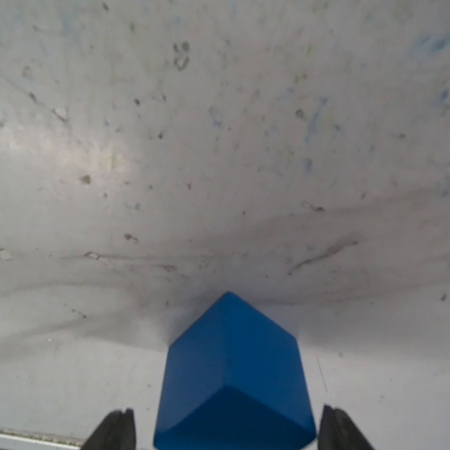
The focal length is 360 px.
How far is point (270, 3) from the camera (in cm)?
7.2
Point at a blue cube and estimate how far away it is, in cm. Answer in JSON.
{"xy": [235, 395], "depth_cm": 8.2}
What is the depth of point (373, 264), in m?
0.101
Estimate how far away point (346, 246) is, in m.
0.099
